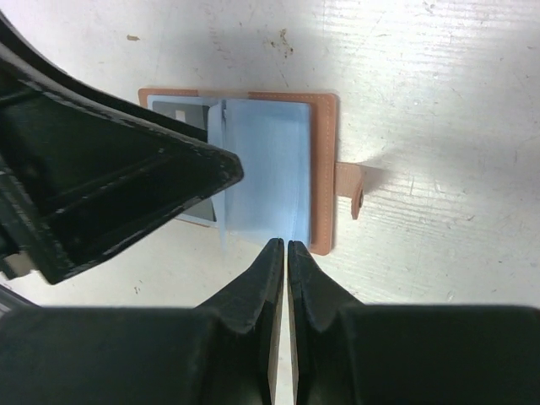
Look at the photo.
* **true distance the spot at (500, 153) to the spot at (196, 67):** 198 mm
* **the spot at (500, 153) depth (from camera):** 178 mm
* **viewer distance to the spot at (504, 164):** 179 mm
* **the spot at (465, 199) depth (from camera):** 194 mm
